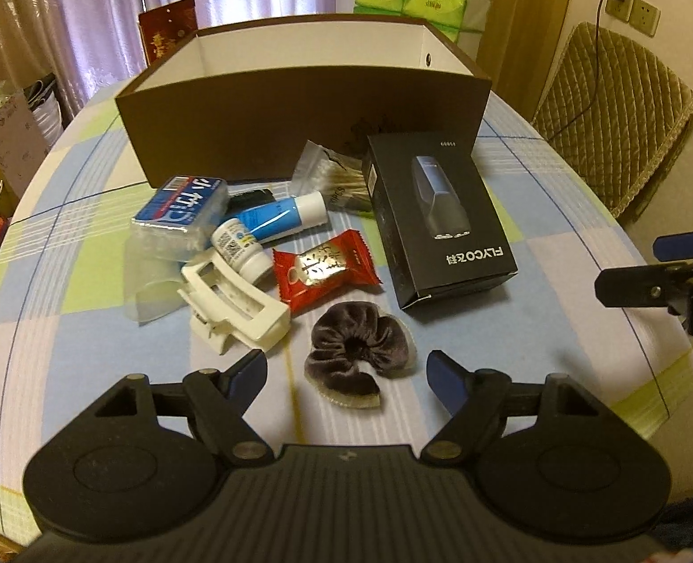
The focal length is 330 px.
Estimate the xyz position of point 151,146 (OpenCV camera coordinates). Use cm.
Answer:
(-18.8, -12.9, 25.9)

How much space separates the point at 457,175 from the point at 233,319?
0.181 metres

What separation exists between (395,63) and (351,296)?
15.26 inches

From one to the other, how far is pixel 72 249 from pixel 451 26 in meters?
0.648

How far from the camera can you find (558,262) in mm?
259

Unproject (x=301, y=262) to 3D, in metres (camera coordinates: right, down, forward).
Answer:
(-0.031, -0.013, 0.226)

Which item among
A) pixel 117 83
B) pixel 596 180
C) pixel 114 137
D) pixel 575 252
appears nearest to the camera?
pixel 575 252

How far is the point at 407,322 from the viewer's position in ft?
0.732

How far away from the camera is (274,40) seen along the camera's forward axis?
1.229ft

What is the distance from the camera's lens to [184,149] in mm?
269

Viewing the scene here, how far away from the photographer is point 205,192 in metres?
0.232

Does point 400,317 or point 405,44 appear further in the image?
point 405,44

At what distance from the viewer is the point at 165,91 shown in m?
0.215

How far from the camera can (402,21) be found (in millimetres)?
357

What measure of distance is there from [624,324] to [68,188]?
0.661m

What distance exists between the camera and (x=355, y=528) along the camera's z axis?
4.1cm

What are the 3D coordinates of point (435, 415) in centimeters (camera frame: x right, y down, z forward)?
(5.4, 8.3, 18.7)

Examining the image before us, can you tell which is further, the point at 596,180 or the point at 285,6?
the point at 285,6

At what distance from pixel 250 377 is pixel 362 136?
0.755 feet

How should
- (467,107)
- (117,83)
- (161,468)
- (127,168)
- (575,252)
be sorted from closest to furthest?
(161,468), (467,107), (575,252), (127,168), (117,83)

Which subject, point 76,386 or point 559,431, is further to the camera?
point 76,386

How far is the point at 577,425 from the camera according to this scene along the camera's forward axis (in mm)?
58

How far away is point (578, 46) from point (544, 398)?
96.7 cm
